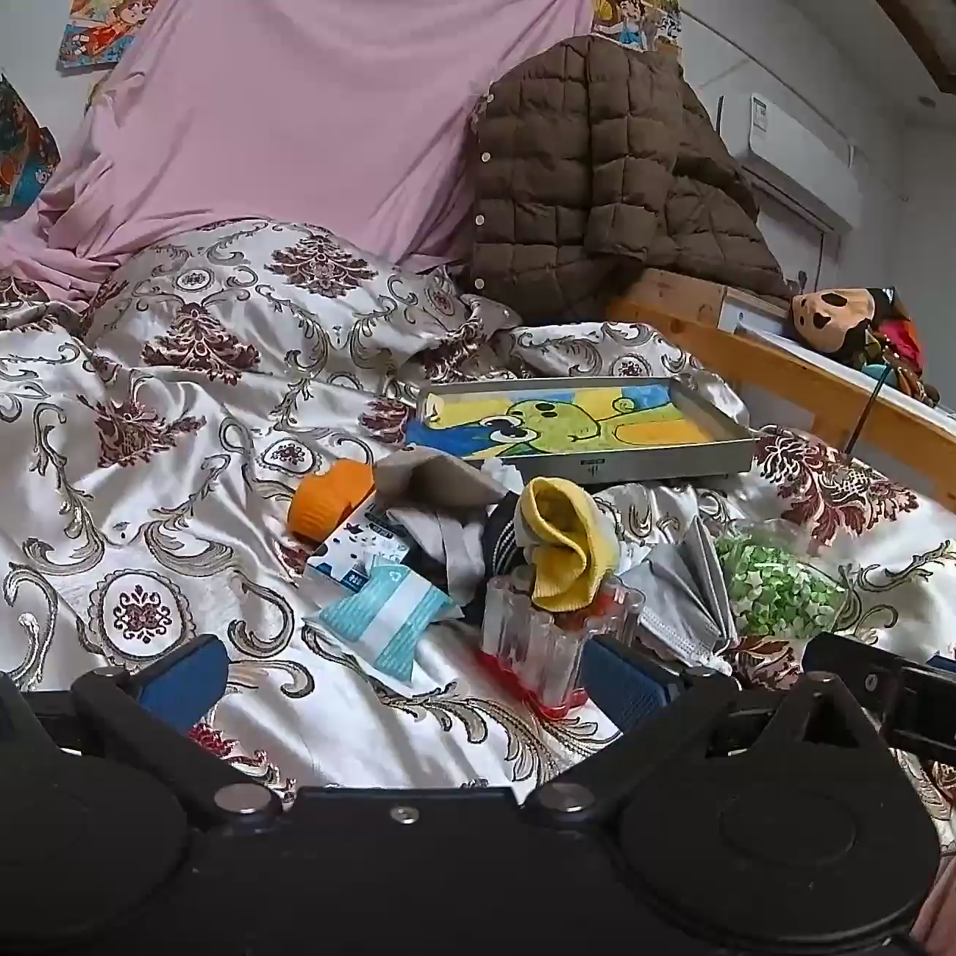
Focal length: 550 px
- How far should the jaws open to grab the yellow sock at (561, 545)?
A) 5.4 centimeters
B) 9.4 centimeters
C) 3.1 centimeters
- A
- What is the longest dimension of the yellow sock at (561, 545)?
A) 25.4 centimeters
B) 7.6 centimeters
C) 13.9 centimeters
- B
- What's the depth to the patterned bedspread at (31, 479)?
A) 9.0 centimeters
B) 32.6 centimeters
C) 4.7 centimeters
D) 17.2 centimeters
- B
